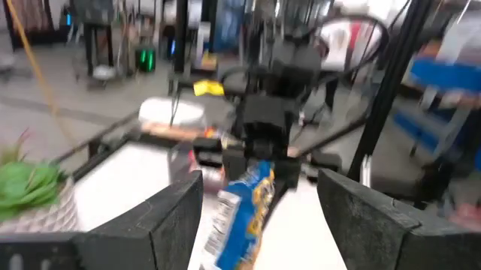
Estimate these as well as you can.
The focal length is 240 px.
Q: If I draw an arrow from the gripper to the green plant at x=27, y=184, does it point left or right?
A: left
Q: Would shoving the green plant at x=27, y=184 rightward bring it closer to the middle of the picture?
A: yes
